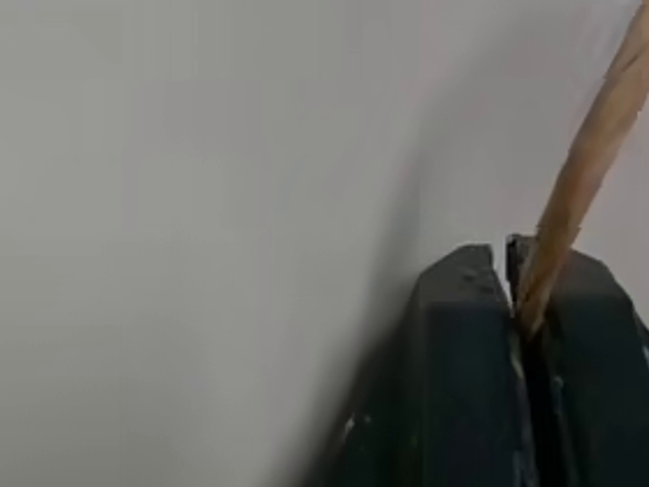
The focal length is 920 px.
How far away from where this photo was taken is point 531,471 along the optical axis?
0.207 feet

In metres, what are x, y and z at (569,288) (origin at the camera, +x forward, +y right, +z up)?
(0.076, 0.021, -0.004)

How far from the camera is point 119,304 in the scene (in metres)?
0.081

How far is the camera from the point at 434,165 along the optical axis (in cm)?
10.6

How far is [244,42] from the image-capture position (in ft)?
0.311

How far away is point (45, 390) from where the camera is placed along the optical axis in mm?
76

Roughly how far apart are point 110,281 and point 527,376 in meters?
0.036

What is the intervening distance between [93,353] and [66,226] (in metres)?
0.011

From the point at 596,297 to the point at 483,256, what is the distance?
0.012 m

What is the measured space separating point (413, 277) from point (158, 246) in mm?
30

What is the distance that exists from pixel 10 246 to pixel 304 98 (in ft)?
0.114

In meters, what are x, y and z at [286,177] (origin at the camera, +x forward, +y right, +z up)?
(0.093, -0.004, 0.007)

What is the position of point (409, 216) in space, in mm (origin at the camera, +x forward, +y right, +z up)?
(102, 10, 3)

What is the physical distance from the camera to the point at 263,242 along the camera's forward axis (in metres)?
0.090

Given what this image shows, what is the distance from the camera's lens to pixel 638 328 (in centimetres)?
7.2

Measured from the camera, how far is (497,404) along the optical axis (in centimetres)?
6.6

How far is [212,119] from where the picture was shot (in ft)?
0.295

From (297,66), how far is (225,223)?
0.021m
